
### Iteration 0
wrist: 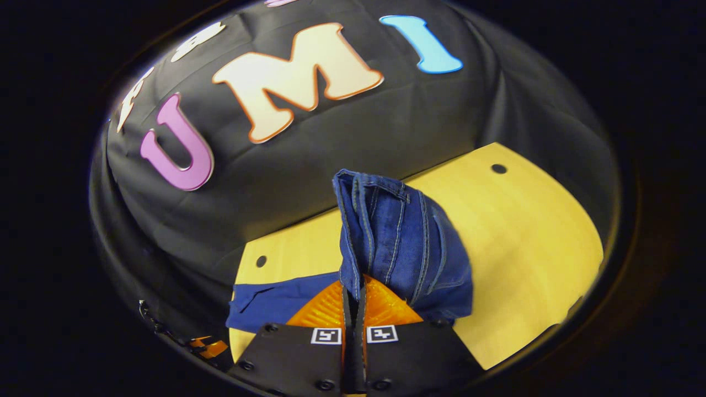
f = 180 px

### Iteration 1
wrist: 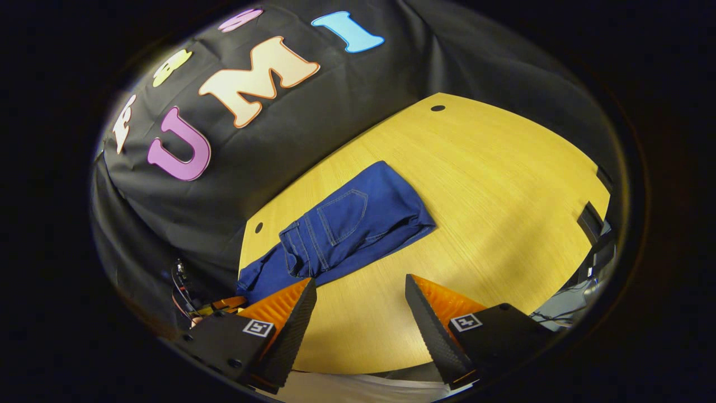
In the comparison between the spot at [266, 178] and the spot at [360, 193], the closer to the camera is the spot at [360, 193].
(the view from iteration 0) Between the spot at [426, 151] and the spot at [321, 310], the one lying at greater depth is the spot at [426, 151].
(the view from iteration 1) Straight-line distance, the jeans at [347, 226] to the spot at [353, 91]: 52.8 cm.
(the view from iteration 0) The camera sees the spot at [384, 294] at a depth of 10.5 cm.
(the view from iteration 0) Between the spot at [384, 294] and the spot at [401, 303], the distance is 1.6 cm.
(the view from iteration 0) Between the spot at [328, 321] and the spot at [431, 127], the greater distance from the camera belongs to the spot at [431, 127].
